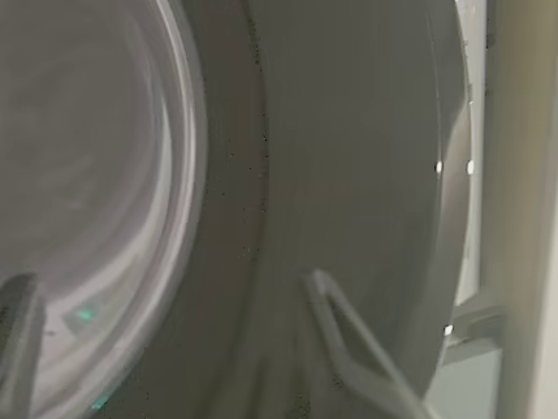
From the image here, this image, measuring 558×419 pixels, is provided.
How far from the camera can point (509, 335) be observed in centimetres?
61.3

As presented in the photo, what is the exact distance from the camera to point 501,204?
551 mm

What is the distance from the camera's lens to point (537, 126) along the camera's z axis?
0.496 meters

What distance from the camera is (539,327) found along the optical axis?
0.589 m

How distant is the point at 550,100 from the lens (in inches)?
18.87

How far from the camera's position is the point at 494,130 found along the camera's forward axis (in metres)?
0.516
